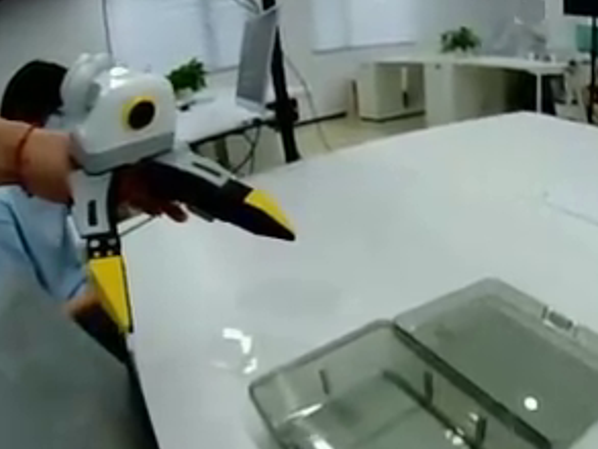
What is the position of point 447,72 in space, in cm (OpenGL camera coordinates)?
(131.4, 147.8, -373.2)

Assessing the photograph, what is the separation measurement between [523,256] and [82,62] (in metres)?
0.465

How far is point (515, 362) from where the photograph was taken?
10.40 inches

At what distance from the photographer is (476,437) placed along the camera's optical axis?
0.764 feet

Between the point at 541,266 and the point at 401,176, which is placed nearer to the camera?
the point at 541,266

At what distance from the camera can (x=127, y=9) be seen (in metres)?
4.412

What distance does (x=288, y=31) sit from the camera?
194.12 inches

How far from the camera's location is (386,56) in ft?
17.500

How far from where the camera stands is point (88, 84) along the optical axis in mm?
269

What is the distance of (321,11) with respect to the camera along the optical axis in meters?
4.963

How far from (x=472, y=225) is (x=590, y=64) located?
3.619 meters

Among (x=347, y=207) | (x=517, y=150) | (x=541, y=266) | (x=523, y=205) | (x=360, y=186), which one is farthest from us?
(x=517, y=150)

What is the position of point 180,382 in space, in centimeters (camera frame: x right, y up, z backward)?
(-11.0, -13.3, -35.5)

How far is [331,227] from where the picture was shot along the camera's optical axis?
587 millimetres

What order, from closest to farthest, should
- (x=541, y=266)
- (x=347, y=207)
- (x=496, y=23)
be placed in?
(x=541, y=266), (x=347, y=207), (x=496, y=23)

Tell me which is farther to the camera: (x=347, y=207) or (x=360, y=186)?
(x=360, y=186)

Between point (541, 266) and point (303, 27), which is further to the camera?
point (303, 27)

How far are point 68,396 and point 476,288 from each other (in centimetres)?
34.8

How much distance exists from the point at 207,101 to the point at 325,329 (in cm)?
275.7

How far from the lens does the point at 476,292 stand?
0.342 m

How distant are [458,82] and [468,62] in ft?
0.840

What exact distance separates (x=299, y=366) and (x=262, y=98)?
787 millimetres

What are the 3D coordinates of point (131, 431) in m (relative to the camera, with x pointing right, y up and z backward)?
(-0.150, -0.163, -0.315)
